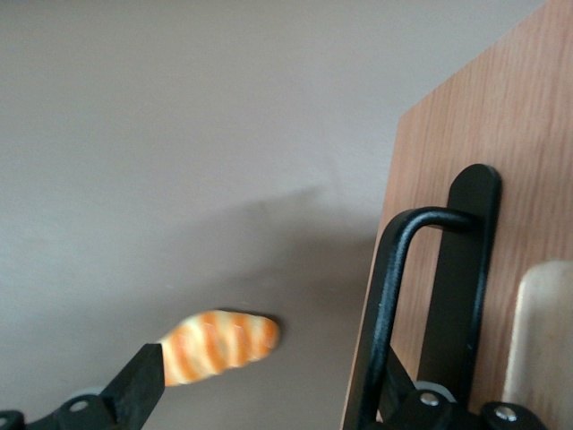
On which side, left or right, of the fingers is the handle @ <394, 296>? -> right
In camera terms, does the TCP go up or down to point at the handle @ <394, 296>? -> up
